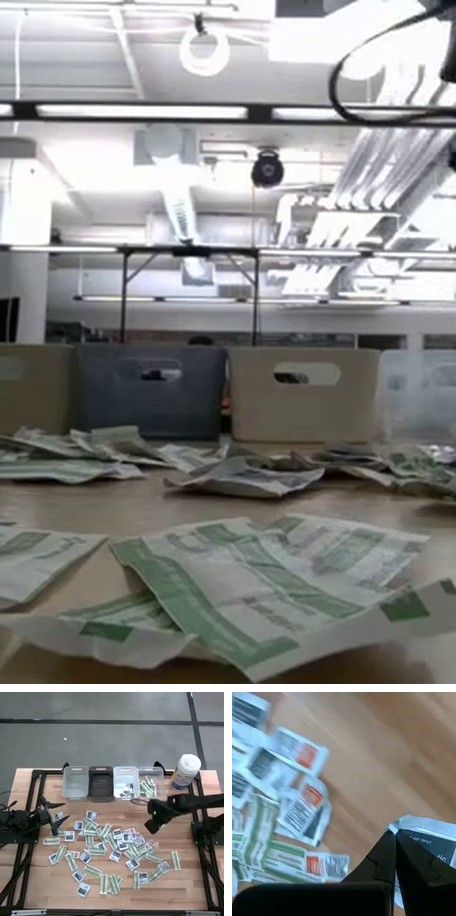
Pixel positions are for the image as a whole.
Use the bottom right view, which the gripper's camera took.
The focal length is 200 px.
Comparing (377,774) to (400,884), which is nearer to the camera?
(400,884)

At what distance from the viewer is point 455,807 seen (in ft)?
0.56

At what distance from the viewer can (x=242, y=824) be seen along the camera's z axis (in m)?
0.24

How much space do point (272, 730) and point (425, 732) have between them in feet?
0.49

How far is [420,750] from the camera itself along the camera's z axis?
17.5 cm

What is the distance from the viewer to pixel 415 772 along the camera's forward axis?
17.9 cm

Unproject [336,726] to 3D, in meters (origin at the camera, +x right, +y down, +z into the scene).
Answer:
(-0.007, -0.073, 0.197)

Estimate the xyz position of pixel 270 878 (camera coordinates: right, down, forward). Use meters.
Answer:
(-0.079, 0.081, 0.237)

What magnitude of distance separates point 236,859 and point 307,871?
83 mm

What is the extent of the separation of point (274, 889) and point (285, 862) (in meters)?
0.20

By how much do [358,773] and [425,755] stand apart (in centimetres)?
6.4

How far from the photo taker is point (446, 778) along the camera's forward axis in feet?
0.56

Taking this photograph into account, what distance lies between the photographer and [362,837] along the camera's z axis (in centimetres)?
20.0

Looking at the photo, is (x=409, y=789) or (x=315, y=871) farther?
(x=315, y=871)

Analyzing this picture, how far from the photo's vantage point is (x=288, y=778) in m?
0.21

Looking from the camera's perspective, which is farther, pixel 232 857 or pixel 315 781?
pixel 232 857

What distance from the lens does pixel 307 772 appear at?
0.684 feet

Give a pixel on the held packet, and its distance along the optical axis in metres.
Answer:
[435, 843], 0.108 metres
